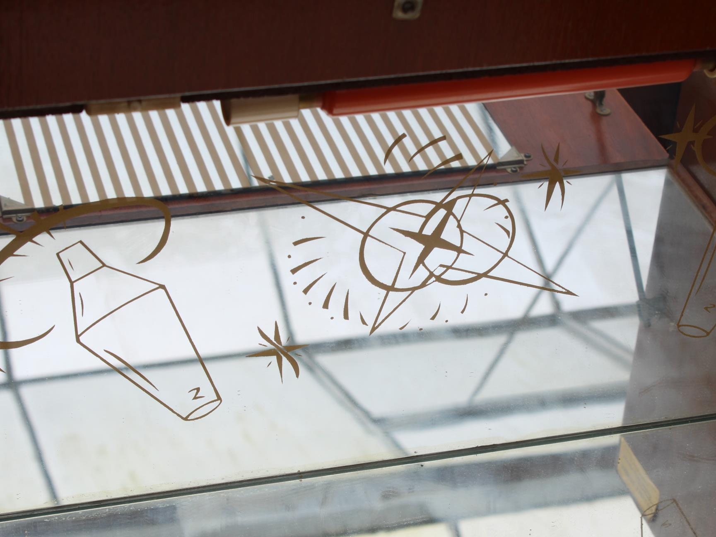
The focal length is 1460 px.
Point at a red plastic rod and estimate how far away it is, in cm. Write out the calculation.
Location: (503, 87)
Opposite edges: (323, 106), (695, 65)
Size in pixels = √((695 − 323)² + (106 − 65)²) = 374 px
True size ≈ 29.0 cm
Depth = focal length × true size ÷ size in pixels = 1460 × 29.0 ÷ 374 = 113.2 cm
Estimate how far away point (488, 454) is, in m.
1.52
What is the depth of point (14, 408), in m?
1.35
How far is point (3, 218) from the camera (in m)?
1.19
